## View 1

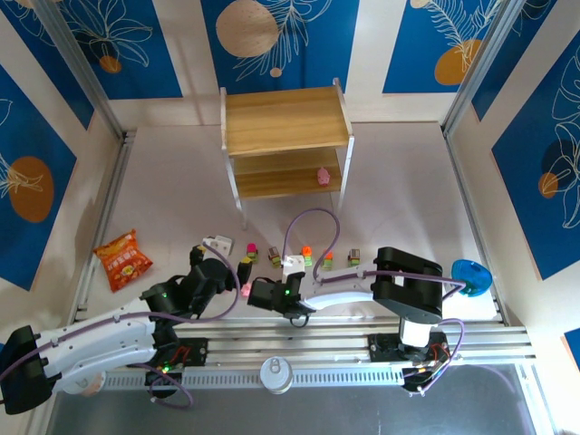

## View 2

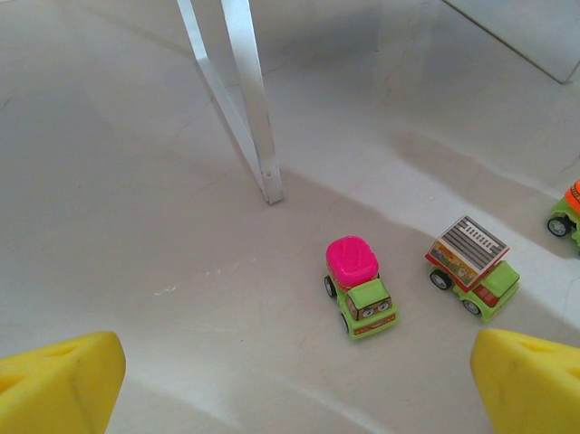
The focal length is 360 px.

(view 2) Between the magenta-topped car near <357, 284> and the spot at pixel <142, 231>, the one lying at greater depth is the spot at pixel <142, 231>.
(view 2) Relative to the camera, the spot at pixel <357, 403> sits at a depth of 186 mm.
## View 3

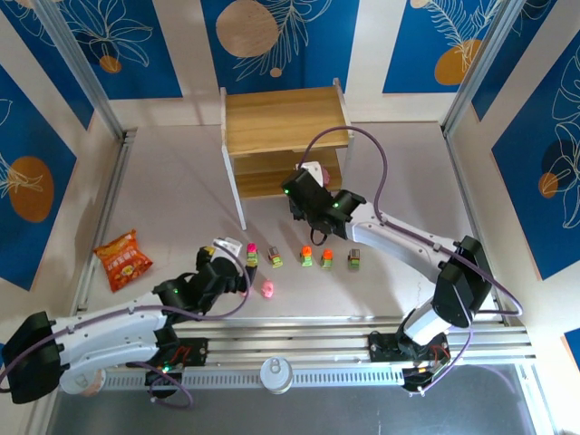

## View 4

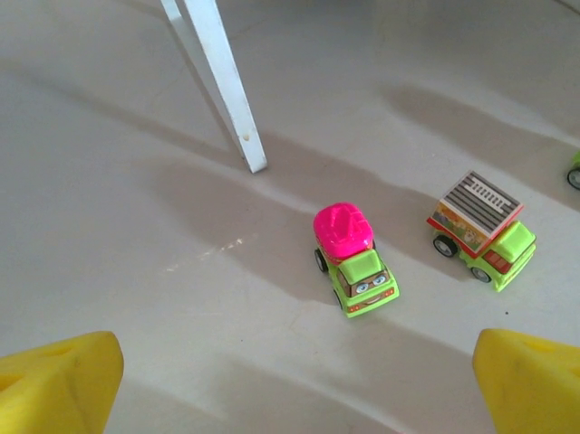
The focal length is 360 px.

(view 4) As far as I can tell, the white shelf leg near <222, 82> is 173 mm from the camera.
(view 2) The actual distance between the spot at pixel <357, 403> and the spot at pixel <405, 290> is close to 71 mm.
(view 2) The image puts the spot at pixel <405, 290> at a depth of 218 mm.
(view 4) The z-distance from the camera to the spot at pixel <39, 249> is 226 mm.
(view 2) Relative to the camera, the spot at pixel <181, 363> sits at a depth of 203 mm.
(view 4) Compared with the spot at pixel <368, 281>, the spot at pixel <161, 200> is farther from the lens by 68 mm.
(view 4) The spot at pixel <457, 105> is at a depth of 243 mm.
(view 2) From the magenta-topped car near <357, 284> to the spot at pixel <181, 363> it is 111 mm.
